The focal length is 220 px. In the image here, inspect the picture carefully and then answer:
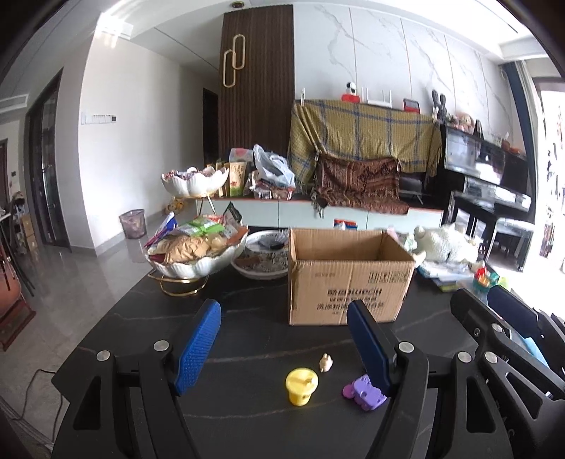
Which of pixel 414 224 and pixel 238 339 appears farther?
pixel 414 224

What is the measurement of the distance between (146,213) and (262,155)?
1.75 metres

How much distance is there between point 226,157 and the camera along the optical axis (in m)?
1.81

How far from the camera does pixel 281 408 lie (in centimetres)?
25.5

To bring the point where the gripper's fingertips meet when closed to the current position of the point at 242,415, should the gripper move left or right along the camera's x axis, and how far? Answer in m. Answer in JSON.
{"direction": "left", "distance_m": 0.058}

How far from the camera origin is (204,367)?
31.6cm

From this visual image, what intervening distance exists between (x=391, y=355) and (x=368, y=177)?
1.73 metres

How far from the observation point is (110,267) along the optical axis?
1.43 metres

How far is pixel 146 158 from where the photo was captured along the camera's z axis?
2.17m

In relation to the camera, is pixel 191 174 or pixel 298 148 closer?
pixel 191 174

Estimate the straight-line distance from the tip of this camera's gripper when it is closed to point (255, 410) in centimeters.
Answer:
24.1

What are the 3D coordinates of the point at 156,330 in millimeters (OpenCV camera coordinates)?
(-266, 179, 381)

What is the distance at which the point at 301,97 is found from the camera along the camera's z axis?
1.47m

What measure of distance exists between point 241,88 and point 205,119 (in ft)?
7.83

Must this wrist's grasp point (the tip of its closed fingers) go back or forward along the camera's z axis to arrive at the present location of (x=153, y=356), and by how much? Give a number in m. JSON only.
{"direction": "back", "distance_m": 0.064}

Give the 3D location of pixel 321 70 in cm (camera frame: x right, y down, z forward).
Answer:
(32.6, -149.1, 139.4)

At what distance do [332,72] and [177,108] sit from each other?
2.39 meters

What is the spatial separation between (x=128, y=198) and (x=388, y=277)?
259.4 centimetres

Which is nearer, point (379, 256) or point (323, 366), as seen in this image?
point (323, 366)

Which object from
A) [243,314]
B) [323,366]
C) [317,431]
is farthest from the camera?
[243,314]

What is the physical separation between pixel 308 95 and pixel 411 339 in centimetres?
184.8

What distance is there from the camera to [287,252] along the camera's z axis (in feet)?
1.84

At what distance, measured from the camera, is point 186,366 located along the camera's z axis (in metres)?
0.07

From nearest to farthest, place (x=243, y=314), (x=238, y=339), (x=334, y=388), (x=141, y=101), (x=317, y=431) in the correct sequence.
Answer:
(x=317, y=431) → (x=334, y=388) → (x=238, y=339) → (x=243, y=314) → (x=141, y=101)

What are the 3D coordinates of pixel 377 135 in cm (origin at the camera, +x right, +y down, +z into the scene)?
(72.9, -85.5, 141.4)

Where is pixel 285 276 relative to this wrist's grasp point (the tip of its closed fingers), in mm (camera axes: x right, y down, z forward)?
(7, 49, 453)

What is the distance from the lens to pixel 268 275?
0.56 m
